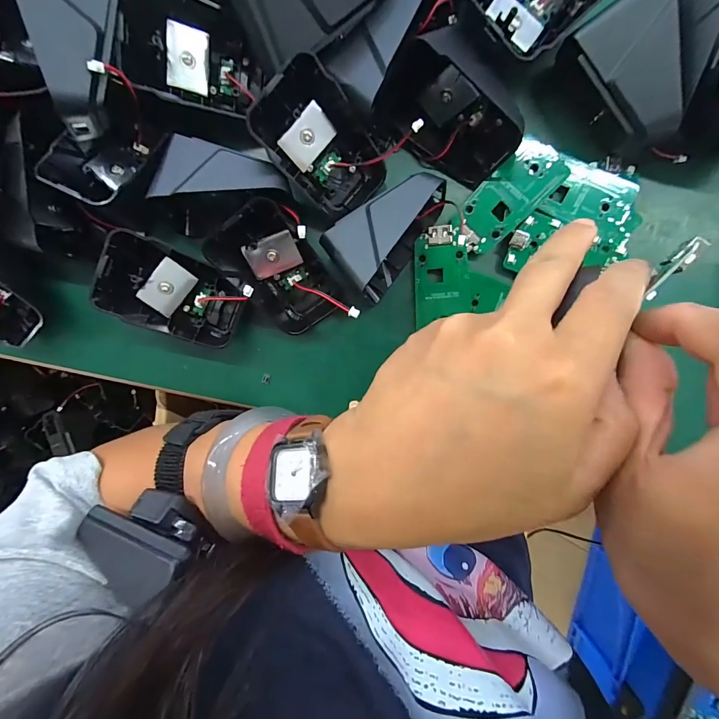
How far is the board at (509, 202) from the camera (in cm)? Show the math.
Opposite edges: (558, 152), (467, 251)
Real size ≈ 7.4 cm
Size in the image = sqrt((558 - 467)^2 + (251 - 152)^2) = 134 px
Focal length ≈ 360 px
Depth = focal length * real size / size in the image = 360 * 7.4 / 134 = 19.9 cm
